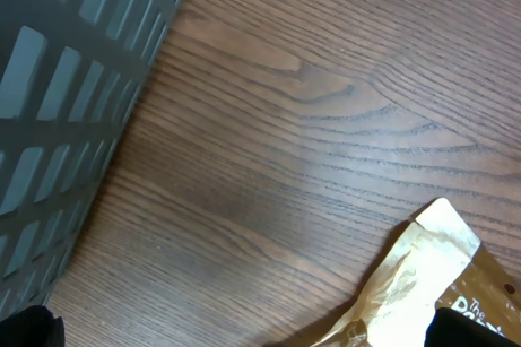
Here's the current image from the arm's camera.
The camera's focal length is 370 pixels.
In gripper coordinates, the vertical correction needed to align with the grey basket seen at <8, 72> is 2.4 in up.
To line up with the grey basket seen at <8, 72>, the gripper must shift left.
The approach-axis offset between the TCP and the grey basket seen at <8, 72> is 1.1 in.
